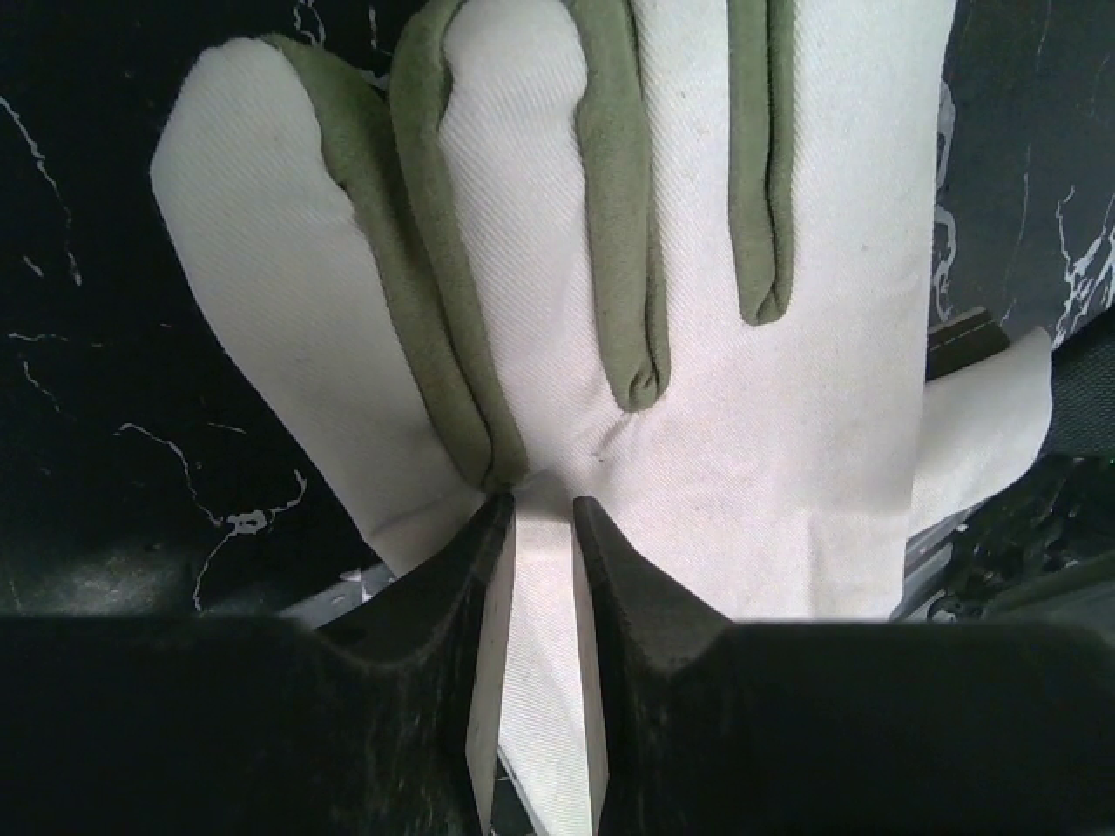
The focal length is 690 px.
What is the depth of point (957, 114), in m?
0.193
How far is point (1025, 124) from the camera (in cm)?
21.4
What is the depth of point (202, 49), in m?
0.096
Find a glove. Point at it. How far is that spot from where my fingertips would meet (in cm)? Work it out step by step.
Where the fingertips would meet: pixel (540, 510), depth ≈ 14.9 cm
Glove: pixel (617, 260), depth ≈ 11.5 cm
Forward = object depth - fingertip depth = 11.5 - 14.9 = -3.4 cm
Right of the fingertips ≈ 1.3 cm
Down from the fingertips ≈ -4.6 cm
Total distance = √(forward² + right² + down²) = √((-3.4)² + 1.3² + (-4.6)²) = 5.9 cm
